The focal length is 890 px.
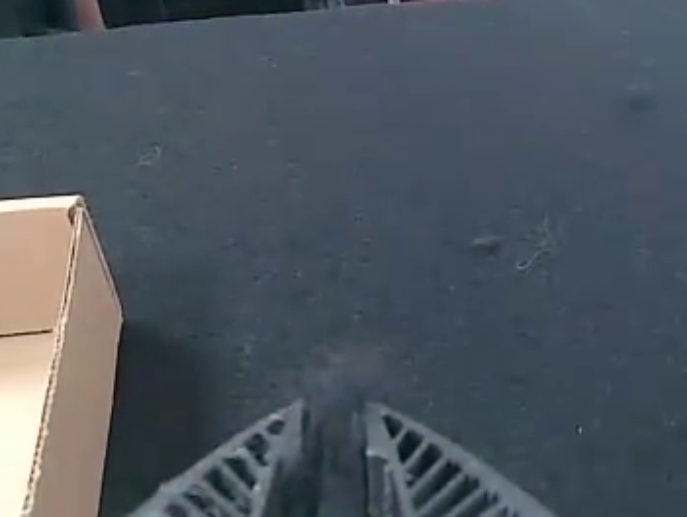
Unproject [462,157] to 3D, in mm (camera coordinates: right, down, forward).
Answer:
(44, -37, 328)

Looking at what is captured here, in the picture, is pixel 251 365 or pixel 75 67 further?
pixel 75 67

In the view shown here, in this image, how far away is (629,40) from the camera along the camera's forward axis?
1.215 ft

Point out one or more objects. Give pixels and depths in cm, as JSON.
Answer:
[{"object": "box", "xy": [79, 384], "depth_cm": 23.0}]

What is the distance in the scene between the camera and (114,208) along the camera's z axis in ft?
1.069

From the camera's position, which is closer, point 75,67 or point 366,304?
point 366,304

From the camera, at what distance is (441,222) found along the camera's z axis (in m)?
0.306

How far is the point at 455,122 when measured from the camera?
342mm

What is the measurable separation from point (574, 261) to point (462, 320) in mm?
45

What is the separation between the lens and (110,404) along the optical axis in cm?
26.2

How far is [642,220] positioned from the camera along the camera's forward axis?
0.298 metres

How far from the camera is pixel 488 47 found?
374mm

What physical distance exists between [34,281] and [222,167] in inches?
3.71

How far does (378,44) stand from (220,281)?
0.144m

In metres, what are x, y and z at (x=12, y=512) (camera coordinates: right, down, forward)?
(-0.087, 0.067, 0.241)

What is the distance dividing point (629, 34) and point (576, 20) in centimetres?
2.4

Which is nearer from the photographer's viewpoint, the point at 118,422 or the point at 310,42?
the point at 118,422

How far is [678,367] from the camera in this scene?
25.5cm
